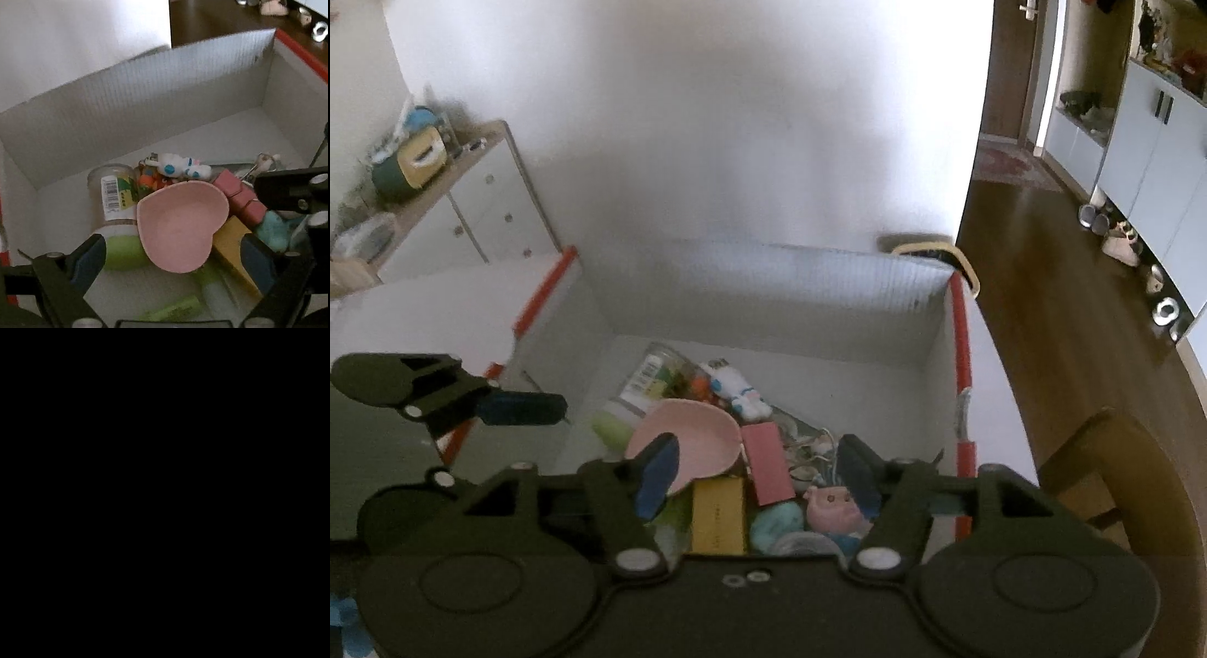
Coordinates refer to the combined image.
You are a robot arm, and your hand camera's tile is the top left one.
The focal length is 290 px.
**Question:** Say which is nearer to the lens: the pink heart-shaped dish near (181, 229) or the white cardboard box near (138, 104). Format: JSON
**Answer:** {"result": "pink heart-shaped dish"}

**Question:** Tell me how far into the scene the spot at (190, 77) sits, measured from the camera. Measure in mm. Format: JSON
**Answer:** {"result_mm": 249}

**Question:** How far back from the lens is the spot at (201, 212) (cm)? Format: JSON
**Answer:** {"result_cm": 20.6}

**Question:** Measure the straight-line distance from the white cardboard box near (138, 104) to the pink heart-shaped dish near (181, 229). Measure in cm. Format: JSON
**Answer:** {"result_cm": 11.3}

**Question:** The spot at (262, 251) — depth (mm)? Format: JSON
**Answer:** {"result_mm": 109}

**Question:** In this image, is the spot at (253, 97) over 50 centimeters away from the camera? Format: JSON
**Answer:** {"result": false}

